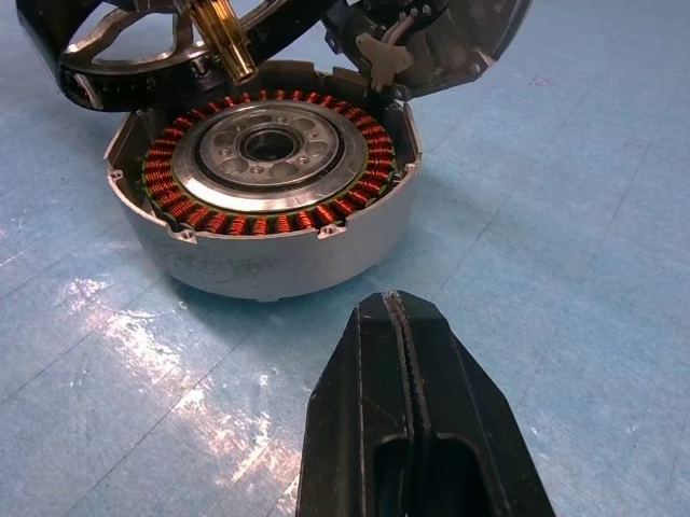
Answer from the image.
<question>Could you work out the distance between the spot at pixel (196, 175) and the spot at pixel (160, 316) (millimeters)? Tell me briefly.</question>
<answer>46 millimeters</answer>
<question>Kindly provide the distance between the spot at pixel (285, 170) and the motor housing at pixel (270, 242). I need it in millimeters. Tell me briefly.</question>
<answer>approx 34 millimeters</answer>
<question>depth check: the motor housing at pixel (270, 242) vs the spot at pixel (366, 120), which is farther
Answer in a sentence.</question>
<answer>The spot at pixel (366, 120) sits farther back.</answer>
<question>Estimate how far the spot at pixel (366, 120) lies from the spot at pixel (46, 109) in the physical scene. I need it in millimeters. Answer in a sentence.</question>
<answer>I get 158 millimeters.</answer>
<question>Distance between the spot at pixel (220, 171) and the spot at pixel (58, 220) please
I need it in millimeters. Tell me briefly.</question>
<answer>71 millimeters or so.</answer>
